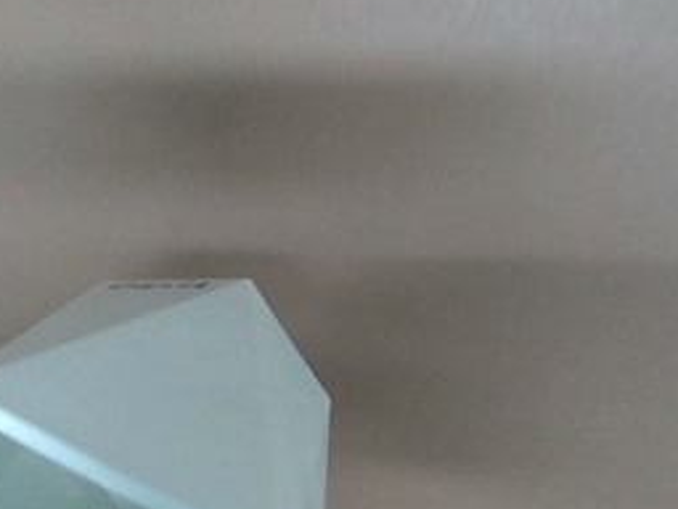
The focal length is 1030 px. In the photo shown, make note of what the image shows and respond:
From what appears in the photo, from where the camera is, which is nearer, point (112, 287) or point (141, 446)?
point (141, 446)

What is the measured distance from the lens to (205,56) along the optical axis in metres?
0.274

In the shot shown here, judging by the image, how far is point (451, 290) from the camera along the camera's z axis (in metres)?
0.281

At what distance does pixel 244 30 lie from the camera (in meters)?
0.271

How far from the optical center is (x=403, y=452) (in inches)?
11.52

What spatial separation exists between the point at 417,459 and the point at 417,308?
4.4 centimetres

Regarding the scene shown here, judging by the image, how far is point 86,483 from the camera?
21.2cm

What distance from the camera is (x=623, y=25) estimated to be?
260 millimetres

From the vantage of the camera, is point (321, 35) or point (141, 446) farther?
point (321, 35)

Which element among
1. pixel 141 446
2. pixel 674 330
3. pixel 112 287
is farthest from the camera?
pixel 674 330

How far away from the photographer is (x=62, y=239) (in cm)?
29.0

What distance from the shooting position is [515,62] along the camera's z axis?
265mm

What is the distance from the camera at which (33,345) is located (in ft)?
0.590

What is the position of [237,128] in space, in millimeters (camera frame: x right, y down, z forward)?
(-27, -34, 278)

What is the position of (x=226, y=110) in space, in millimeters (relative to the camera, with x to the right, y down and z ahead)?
(-30, -39, 277)

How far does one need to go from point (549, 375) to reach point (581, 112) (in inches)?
2.86

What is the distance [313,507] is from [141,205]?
136 mm

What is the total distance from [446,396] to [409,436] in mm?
16

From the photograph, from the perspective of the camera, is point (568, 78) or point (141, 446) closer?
point (141, 446)

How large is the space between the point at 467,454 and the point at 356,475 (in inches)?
1.28

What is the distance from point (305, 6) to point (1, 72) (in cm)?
8.6

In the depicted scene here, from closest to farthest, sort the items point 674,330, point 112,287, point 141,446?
point 141,446 → point 112,287 → point 674,330

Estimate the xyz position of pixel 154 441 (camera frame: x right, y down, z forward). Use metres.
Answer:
(-0.027, 0.028, 0.154)
